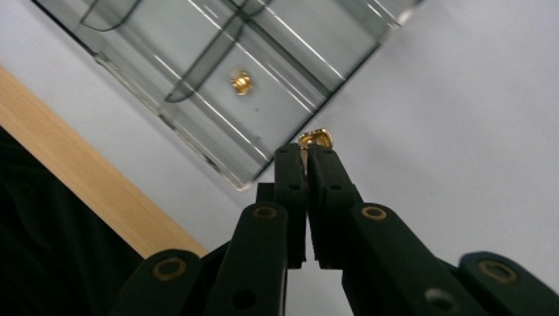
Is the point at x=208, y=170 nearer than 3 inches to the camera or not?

no

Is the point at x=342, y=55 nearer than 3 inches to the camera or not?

no

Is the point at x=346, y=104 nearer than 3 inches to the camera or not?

no

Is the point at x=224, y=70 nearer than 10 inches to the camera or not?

yes

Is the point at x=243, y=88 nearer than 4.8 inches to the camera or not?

no

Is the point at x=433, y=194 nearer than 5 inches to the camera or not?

no

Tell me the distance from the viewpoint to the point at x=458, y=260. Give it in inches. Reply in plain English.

Around 6.8 inches.

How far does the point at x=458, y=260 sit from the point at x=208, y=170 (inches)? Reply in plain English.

Around 6.3 inches.

